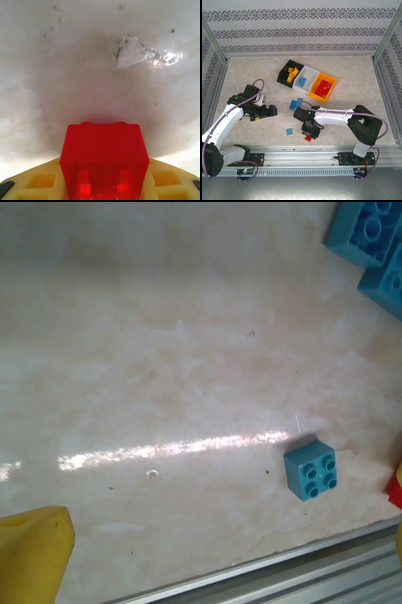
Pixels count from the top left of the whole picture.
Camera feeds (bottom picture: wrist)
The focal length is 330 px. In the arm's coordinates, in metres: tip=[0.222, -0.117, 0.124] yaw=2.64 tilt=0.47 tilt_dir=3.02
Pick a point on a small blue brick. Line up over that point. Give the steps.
Small blue brick: at (312, 469)
Going straight down, the gripper lands at: (151, 413)
Error right in the image ≈ 0.102 m
Error up in the image ≈ -0.047 m
Image right, in the arm's axes = (cos(yaw), sin(yaw)) = (cos(2.64), sin(2.64)) = (-0.877, 0.481)
Image up, in the arm's axes = (-sin(yaw), cos(yaw)) = (-0.481, -0.877)
Move = error right · image right + error up · image up = 0.102 · (-0.877, 0.481) + (-0.047) · (-0.481, -0.877) = (-0.067, 0.090) m
Goal = tip + move = (0.222, -0.117) + (-0.067, 0.090) = (0.155, -0.027) m
Distance to move = √((-0.067)² + 0.090²) = 0.112 m
Lined up before moving (within 0.02 m)? 0.112 ≥ 0.02, so no
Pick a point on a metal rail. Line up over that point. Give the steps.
Metal rail: at (306, 570)
Going straight down, the gripper lands at: (151, 413)
Error right in the image ≈ 0.130 m
Error up in the image ≈ -0.167 m
Image right, in the arm's axes = (cos(yaw), sin(yaw)) = (cos(2.64), sin(2.64)) = (-0.877, 0.481)
Image up, in the arm's axes = (-sin(yaw), cos(yaw)) = (-0.481, -0.877)
Move = error right · image right + error up · image up = 0.130 · (-0.877, 0.481) + (-0.167) · (-0.481, -0.877) = (-0.034, 0.209) m
Goal = tip + move = (0.222, -0.117) + (-0.034, 0.209) = (0.188, 0.092) m
Distance to move = √((-0.034)² + 0.209²) = 0.212 m
Lined up before moving (within 0.02 m)? 0.212 ≥ 0.02, so no
